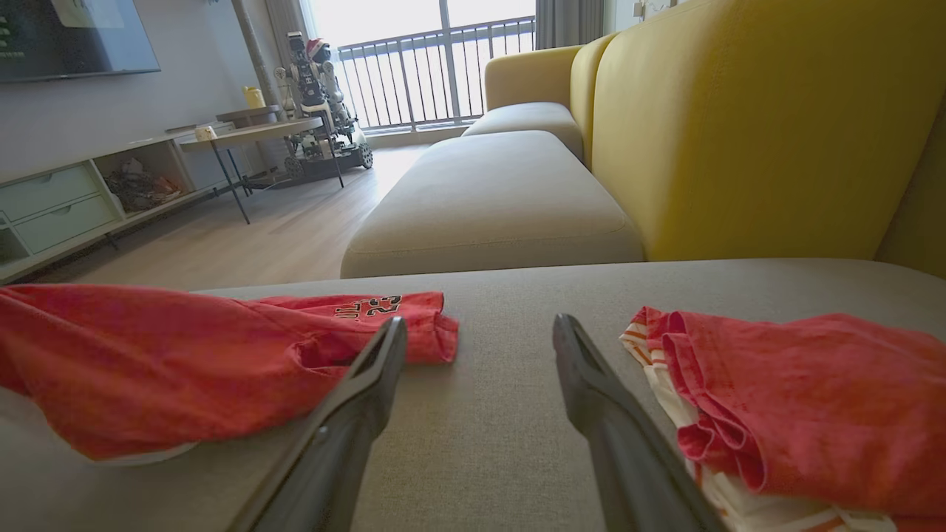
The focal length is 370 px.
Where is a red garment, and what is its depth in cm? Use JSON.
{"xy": [152, 368], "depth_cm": 24.6}
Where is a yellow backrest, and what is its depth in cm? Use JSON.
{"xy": [766, 97], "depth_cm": 45.6}
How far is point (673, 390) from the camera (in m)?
0.24
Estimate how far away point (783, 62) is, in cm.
43.5
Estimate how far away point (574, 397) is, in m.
0.09
